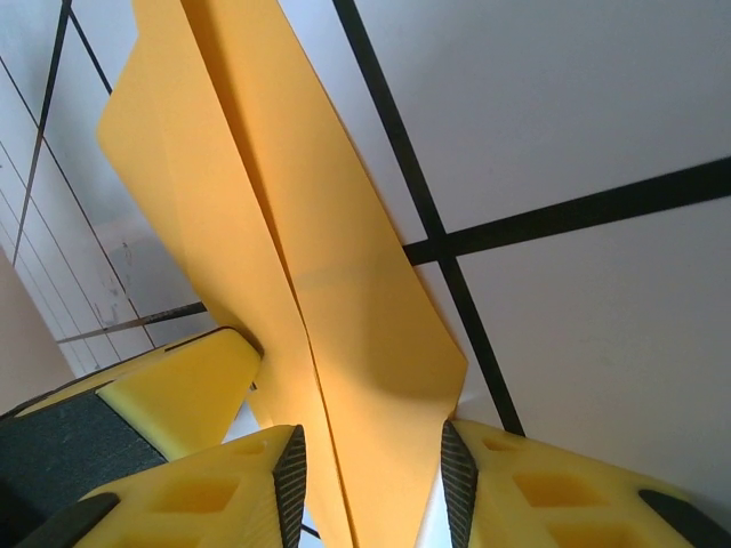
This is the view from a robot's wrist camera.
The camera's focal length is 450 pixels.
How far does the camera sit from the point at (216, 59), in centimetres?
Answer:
around 9.3 cm
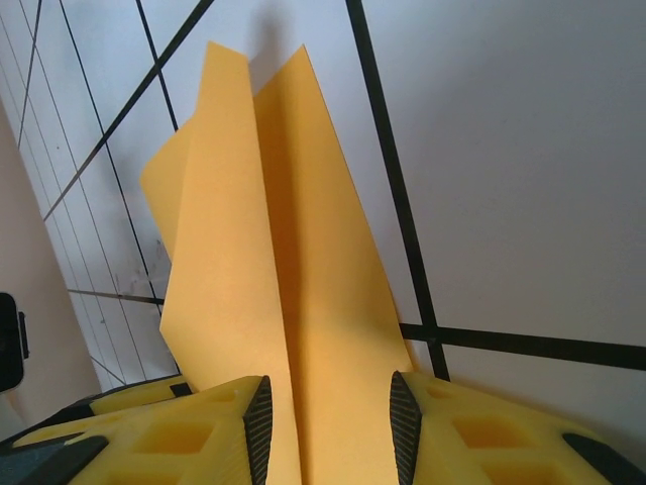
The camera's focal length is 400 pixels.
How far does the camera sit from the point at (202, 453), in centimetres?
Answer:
around 6.0 cm
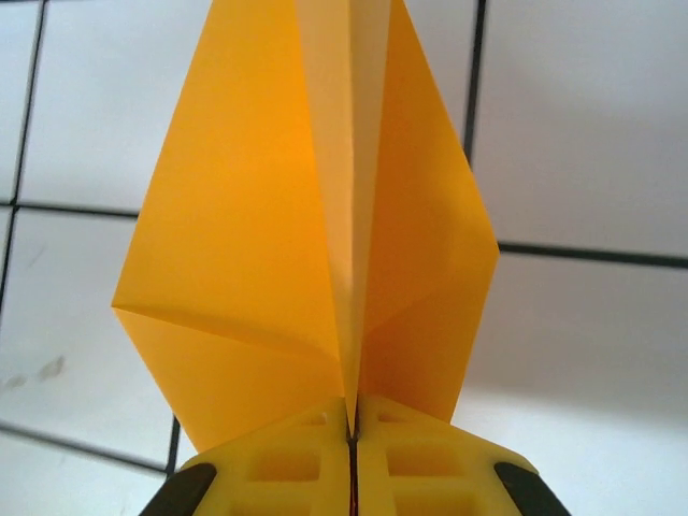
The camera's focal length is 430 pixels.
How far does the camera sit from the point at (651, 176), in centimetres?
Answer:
around 13.2 cm
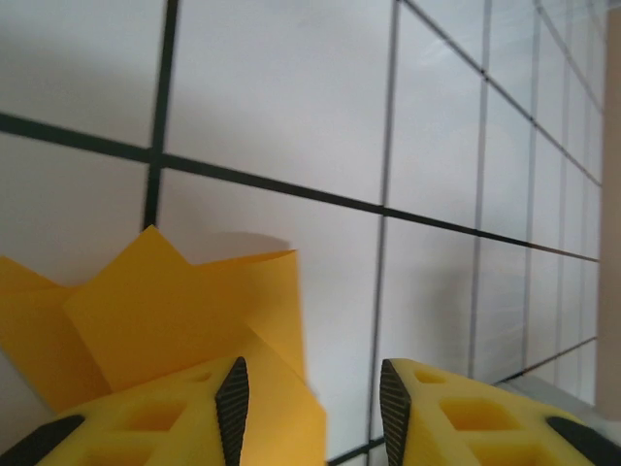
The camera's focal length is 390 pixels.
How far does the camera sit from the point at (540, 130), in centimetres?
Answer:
around 32.6 cm
